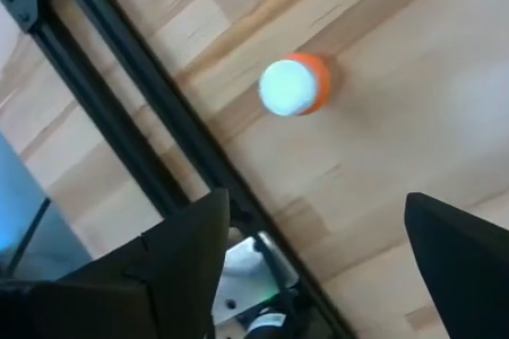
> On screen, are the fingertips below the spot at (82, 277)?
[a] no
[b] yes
a
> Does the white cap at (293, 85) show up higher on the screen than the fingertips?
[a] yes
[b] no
a
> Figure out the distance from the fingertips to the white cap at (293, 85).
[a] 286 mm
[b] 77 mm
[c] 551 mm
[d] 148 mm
b
